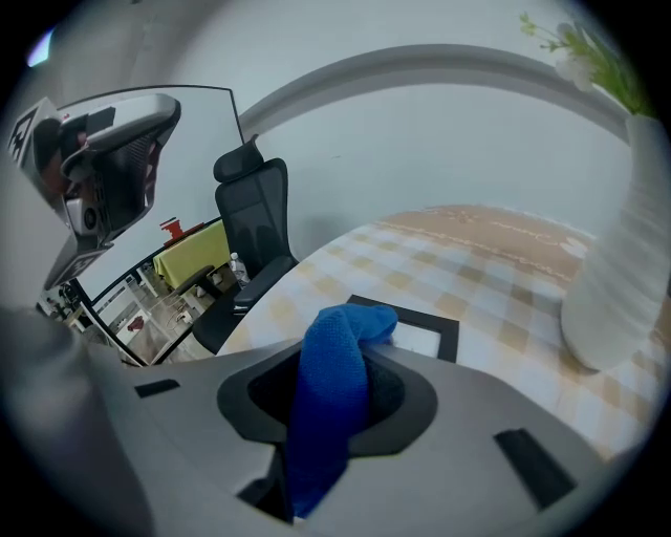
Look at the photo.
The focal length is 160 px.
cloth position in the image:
(329, 388)
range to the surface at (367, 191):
922 mm.
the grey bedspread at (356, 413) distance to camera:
No grey bedspread in this image.
